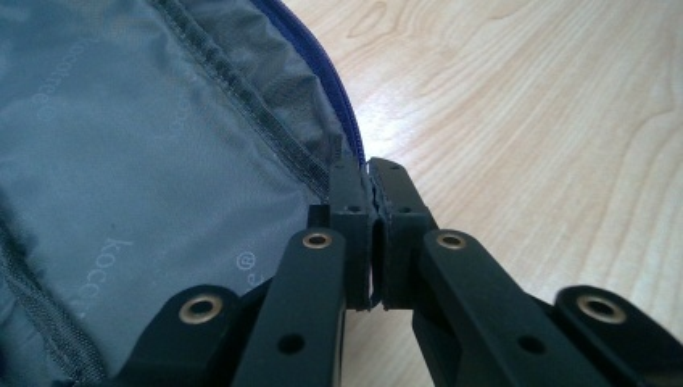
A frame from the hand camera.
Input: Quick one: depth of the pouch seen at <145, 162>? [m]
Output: around 0.131m
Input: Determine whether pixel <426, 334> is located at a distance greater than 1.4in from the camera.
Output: yes
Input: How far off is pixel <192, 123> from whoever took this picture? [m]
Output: around 0.144m
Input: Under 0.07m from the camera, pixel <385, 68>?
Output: no
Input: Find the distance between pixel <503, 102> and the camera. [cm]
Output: around 17.8cm
